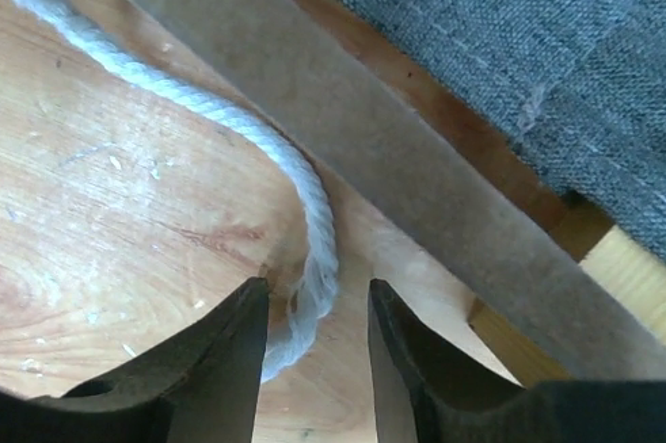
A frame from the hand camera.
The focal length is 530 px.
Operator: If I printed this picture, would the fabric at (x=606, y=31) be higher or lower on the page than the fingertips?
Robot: In the picture, the fabric at (x=606, y=31) appears higher than the fingertips.
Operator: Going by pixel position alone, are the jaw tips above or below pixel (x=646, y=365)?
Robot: The jaw tips appear above pixel (x=646, y=365) in the shot.
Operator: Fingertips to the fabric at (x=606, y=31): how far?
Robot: Something like 3.9 inches.
